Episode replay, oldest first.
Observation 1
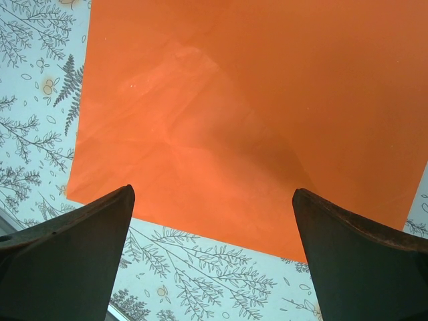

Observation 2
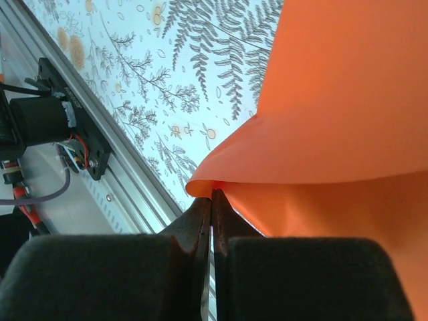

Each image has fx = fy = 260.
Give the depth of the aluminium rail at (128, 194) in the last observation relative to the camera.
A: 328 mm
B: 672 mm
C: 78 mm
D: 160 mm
A: 328 mm
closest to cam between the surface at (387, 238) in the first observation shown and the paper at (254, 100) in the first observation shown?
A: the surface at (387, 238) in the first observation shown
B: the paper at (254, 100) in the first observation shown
A: the surface at (387, 238) in the first observation shown
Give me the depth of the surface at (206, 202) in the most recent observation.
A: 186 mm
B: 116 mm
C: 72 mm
B: 116 mm
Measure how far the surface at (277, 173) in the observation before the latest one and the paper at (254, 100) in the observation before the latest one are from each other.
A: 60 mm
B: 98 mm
A: 60 mm
